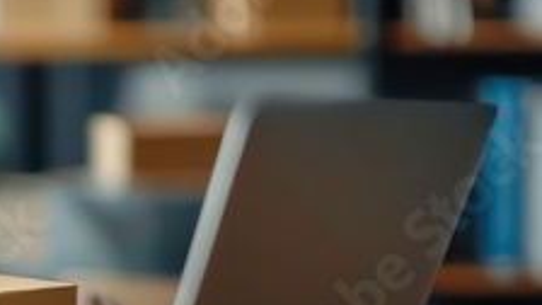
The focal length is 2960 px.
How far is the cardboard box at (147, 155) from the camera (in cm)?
551.7
